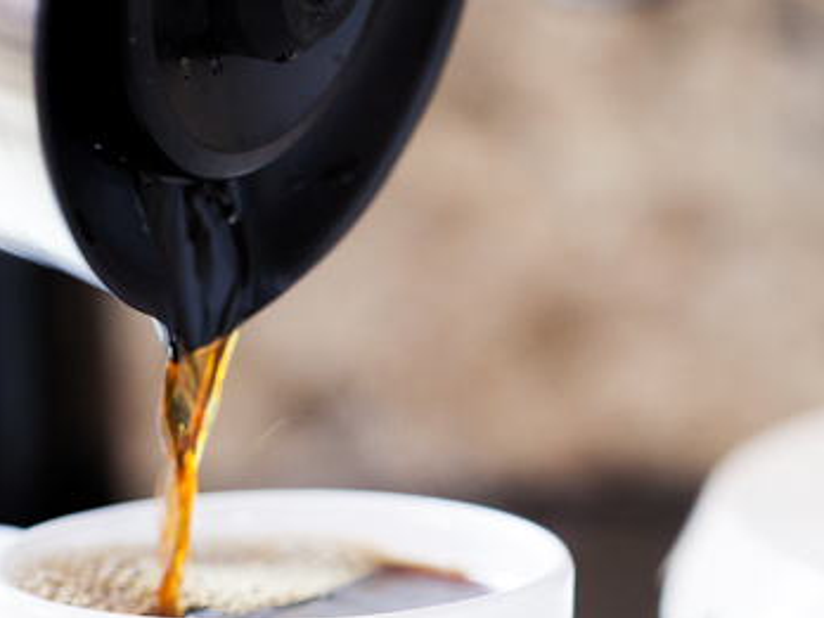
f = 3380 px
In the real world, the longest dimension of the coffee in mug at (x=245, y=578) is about 7 cm.
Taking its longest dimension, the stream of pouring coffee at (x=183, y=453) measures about 4 cm.
